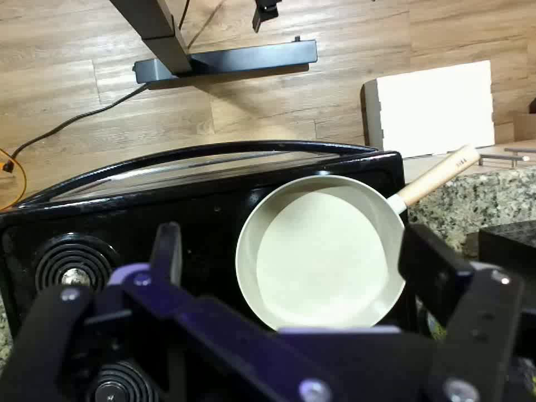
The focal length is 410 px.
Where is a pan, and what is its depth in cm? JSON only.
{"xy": [319, 278], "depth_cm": 72.8}
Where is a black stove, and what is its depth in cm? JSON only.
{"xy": [78, 230], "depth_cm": 74.0}
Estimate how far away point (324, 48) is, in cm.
153.3
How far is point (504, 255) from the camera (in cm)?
70.0
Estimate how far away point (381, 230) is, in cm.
70.4
